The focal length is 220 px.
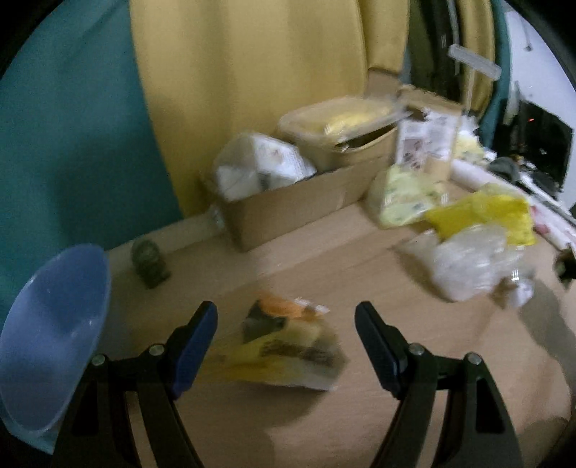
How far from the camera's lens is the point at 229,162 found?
0.723ft

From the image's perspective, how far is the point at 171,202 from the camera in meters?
0.28

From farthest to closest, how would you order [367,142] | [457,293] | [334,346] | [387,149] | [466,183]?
[466,183]
[387,149]
[367,142]
[457,293]
[334,346]

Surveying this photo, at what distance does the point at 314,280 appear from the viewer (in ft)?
0.68

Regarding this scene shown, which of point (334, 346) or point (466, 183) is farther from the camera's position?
point (466, 183)

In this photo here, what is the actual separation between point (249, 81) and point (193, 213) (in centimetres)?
20.5

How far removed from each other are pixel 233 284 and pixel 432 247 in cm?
19.9

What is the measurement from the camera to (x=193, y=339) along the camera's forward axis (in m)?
0.08

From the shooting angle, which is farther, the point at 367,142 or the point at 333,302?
the point at 367,142

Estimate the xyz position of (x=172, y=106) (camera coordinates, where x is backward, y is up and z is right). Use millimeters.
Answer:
(-207, 171, -138)

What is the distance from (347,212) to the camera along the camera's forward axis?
0.29 metres

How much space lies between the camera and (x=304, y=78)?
0.828ft

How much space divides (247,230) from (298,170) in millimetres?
89

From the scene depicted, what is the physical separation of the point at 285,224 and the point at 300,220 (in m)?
0.02

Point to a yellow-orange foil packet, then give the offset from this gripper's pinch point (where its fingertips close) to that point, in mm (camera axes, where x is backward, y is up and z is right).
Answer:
(277, 342), offset (17, -19, -4)

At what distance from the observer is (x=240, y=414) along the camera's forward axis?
11.8cm

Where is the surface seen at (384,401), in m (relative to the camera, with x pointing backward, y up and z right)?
(-0.115, -0.110, 0.070)

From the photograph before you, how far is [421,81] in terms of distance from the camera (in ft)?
1.81
